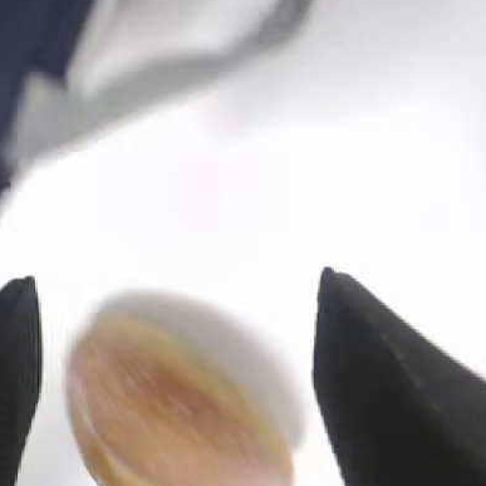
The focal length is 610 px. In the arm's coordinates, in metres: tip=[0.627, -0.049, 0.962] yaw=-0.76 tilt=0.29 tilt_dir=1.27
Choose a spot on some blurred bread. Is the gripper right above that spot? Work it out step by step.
Blurred bread: at (178, 408)
Going straight down, the gripper lands at: (215, 181)
Gap right in the picture ≈ -0.011 m
Gap up in the picture ≈ -0.087 m
Picture right, in the arm's axes = (cos(yaw), sin(yaw)) = (cos(-0.76), sin(-0.76)) = (0.725, -0.689)
Picture up, in the arm's axes = (-sin(yaw), cos(yaw)) = (0.689, 0.725)
Move = gap right * picture right + gap up * picture up = -0.011 * (0.725, -0.689) + (-0.087) * (0.689, 0.725) = (-0.068, -0.055) m
Target = tip + move = (0.627, -0.049) + (-0.068, -0.055) = (0.559, -0.104) m
Distance to move = sqrt((-0.068)^2 + (-0.055)^2) = 0.087 m
Lined up (within 0.02 m)? 0.087 >= 0.02, so no
